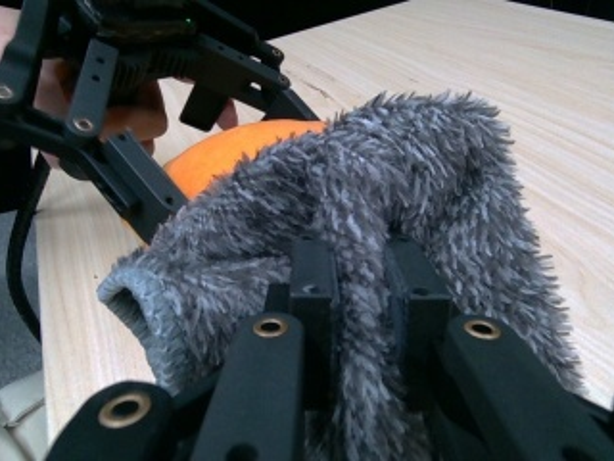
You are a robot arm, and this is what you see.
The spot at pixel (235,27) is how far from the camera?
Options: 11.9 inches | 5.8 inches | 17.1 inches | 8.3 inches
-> 8.3 inches
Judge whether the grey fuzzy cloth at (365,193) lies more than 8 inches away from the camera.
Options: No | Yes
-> No
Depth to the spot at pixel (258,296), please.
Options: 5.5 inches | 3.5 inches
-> 3.5 inches
